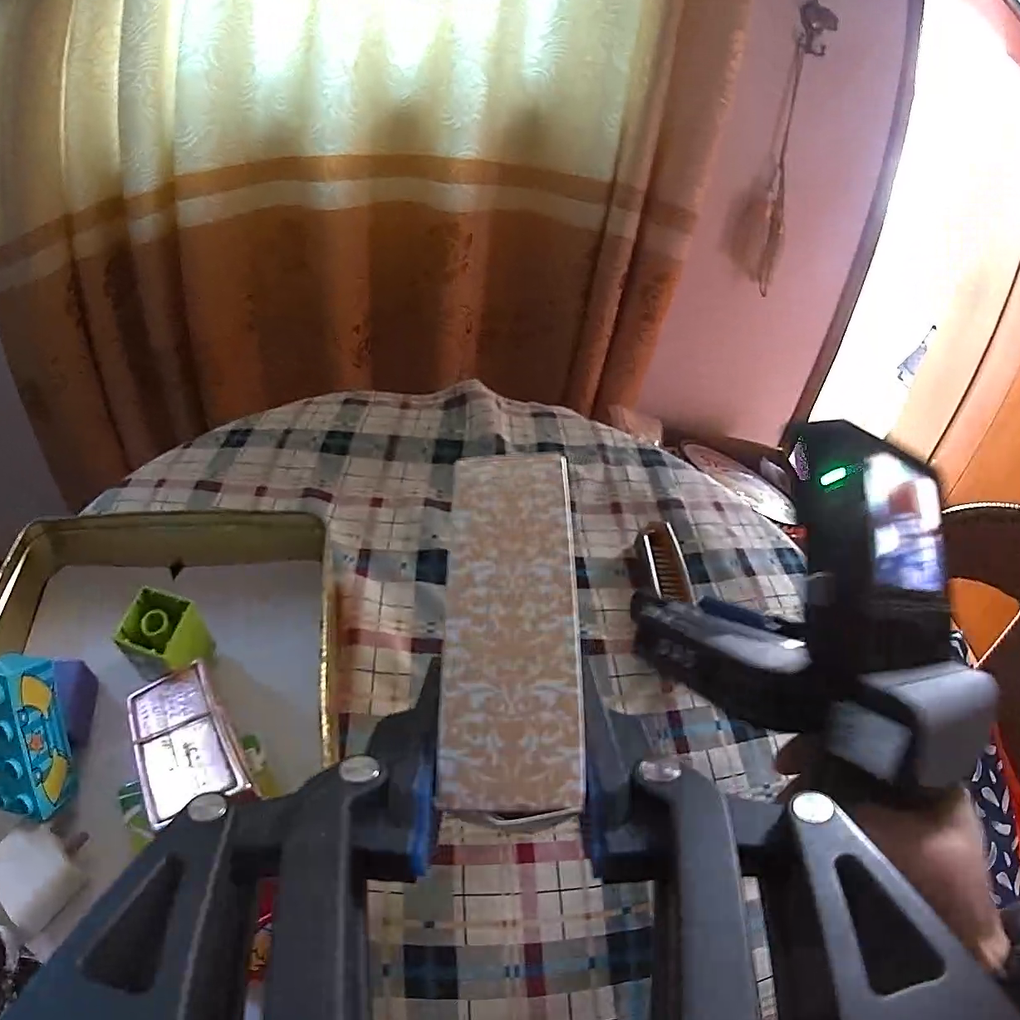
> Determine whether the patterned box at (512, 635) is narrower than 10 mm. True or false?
False
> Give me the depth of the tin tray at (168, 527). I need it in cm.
22.6 cm
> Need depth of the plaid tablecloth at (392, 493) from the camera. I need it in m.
0.325 m
